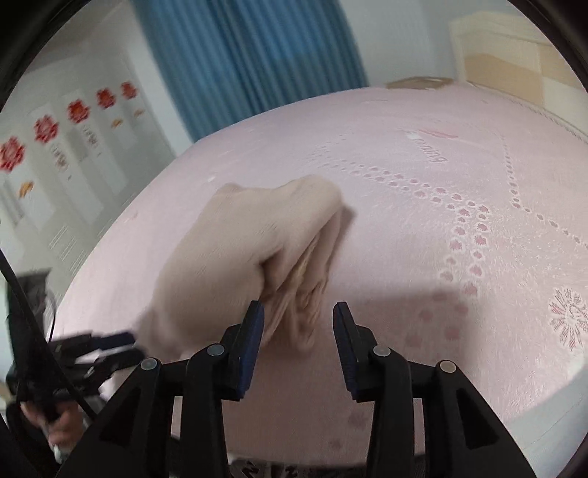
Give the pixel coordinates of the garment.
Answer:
(250, 250)

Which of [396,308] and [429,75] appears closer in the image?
[396,308]

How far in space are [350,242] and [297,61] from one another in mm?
2159

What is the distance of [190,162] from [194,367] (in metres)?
1.115

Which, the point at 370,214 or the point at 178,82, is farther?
the point at 178,82

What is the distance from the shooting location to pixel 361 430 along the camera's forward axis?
118 millimetres

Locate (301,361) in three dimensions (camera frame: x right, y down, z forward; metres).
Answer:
(0.002, 0.092, 0.172)

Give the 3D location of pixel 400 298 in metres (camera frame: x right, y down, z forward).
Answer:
(0.091, 0.043, 0.187)

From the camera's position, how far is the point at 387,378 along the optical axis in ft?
0.201

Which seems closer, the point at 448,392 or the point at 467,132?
the point at 448,392

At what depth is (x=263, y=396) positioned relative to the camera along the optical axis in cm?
15.7

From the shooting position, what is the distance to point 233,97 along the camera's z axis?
1.841m

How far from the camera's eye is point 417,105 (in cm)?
62.8

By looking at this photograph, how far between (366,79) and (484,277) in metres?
2.202

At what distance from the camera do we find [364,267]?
8.86 inches

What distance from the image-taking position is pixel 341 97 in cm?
104.5

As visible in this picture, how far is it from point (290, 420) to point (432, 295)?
0.523ft

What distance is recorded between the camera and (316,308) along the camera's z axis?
20.5cm
